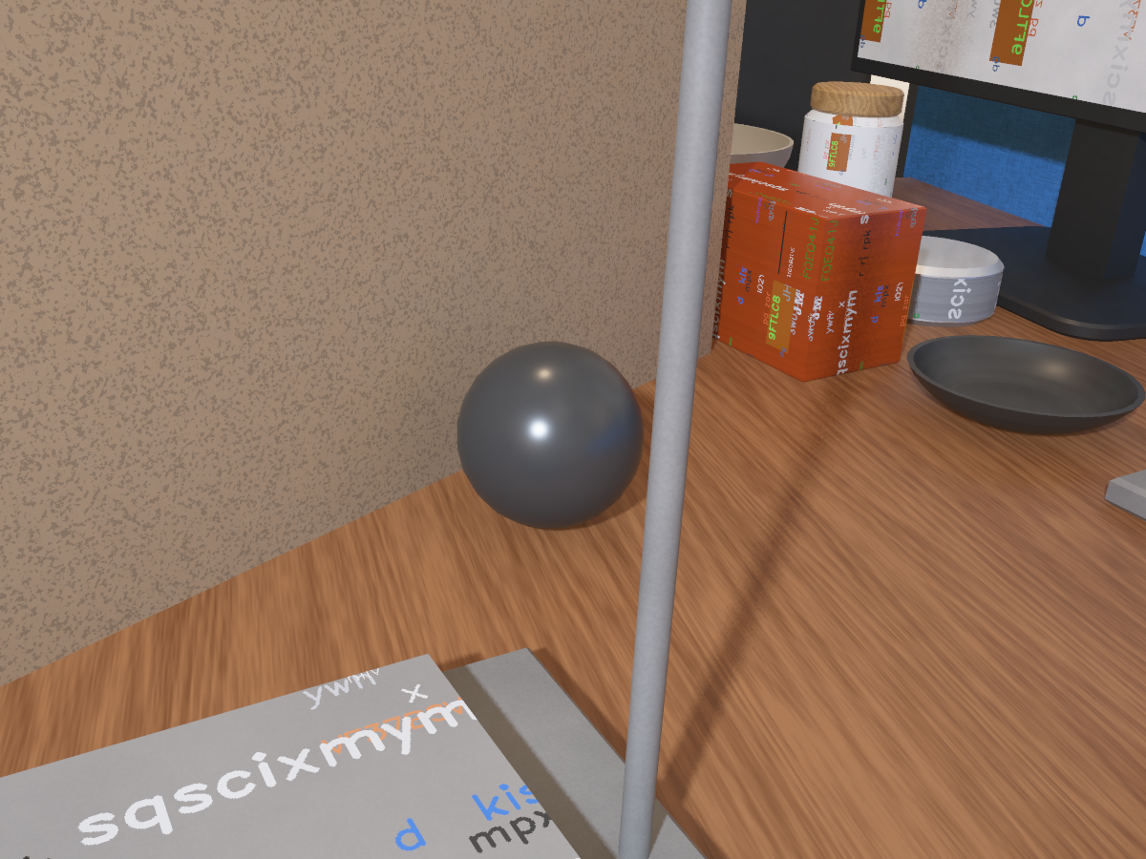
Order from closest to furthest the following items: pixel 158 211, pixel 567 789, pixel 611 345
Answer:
pixel 567 789 < pixel 158 211 < pixel 611 345

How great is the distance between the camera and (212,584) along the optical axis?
34.9cm

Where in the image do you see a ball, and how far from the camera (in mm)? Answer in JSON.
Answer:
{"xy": [550, 434], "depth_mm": 354}

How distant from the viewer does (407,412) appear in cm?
39.8

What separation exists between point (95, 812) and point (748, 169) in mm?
487

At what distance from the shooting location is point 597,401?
0.360m

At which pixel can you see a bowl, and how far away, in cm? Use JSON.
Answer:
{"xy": [1024, 384], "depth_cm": 53.7}

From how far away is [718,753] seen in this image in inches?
11.31

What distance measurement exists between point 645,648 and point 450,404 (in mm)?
219

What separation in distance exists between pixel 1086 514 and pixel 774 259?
0.637 feet

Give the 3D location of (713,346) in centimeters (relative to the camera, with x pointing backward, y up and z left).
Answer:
(-58.1, 4.4, -7.5)

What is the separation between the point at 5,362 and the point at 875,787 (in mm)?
246

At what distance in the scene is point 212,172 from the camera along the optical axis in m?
0.306

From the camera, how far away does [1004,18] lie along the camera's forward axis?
2.472ft

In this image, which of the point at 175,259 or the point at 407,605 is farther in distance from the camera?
the point at 407,605

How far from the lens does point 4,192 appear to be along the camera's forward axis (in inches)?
10.32

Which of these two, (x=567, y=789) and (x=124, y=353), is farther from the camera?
(x=124, y=353)

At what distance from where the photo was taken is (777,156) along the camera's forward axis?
2.761 ft

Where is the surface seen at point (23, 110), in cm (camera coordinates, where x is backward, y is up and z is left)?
(-26.0, 7.7, 13.2)
